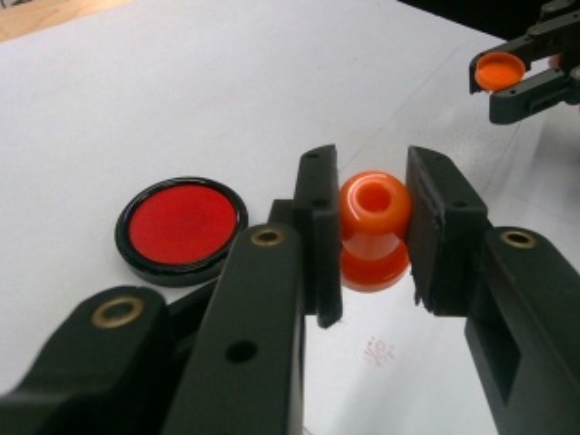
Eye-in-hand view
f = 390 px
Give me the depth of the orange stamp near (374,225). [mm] 98
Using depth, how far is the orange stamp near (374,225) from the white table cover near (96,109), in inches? 10.8
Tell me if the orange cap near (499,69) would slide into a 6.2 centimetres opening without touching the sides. yes
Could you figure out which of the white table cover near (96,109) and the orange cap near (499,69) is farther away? white table cover
